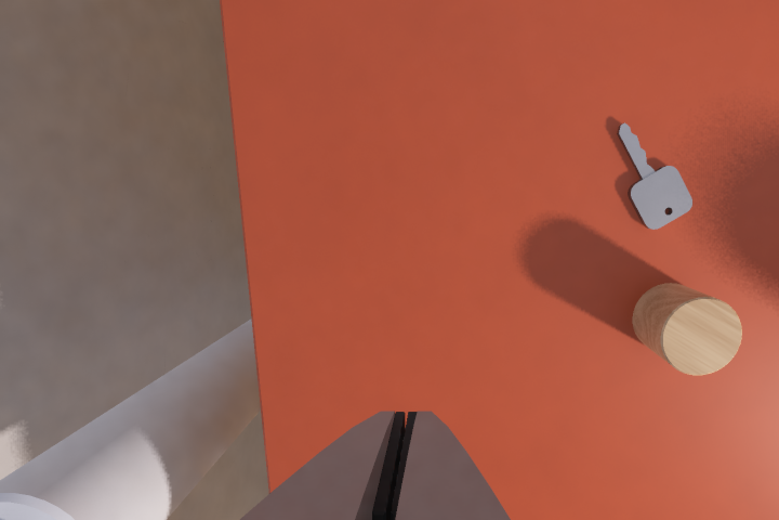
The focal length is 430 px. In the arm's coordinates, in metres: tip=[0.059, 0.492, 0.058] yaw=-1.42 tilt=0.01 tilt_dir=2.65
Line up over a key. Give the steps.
Key: at (654, 186)
Spot straight below the gripper: (428, 306)
Offset right in the picture ≈ 0.117 m
Offset up in the picture ≈ 0.065 m
Picture right, in the arm's axes = (cos(yaw), sin(yaw)) = (cos(-1.42), sin(-1.42)) = (0.150, -0.989)
Picture up, in the arm's axes = (-sin(yaw), cos(yaw)) = (0.989, 0.150)
Move = offset right × picture right + offset up × picture up = 0.117 × (0.150, -0.989) + 0.065 × (0.989, 0.150) = (0.082, -0.106) m
New position = tip + move = (0.059, 0.492) + (0.082, -0.106) = (0.141, 0.386) m
Length of the move = √(0.082² + (-0.106)²) = 0.134 m
Already lined up (within 0.02 m)? 0.134 ≥ 0.02, so no
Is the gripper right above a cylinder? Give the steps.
Cylinder: at (687, 328)
Spot straight below the gripper: (428, 306)
Offset right in the picture ≈ 0.124 m
Offset up in the picture ≈ -0.002 m
Picture right, in the arm's axes = (cos(yaw), sin(yaw)) = (cos(-1.42), sin(-1.42)) = (0.150, -0.989)
Picture up, in the arm's axes = (-sin(yaw), cos(yaw)) = (0.989, 0.150)
Move = offset right × picture right + offset up × picture up = 0.124 × (0.150, -0.989) + (-0.002) × (0.989, 0.150) = (0.017, -0.123) m
New position = tip + move = (0.059, 0.492) + (0.017, -0.123) = (0.076, 0.369) m
Length of the move = √(0.017² + (-0.123)²) = 0.124 m
Lined up (within 0.02 m)? 0.124 ≥ 0.02, so no
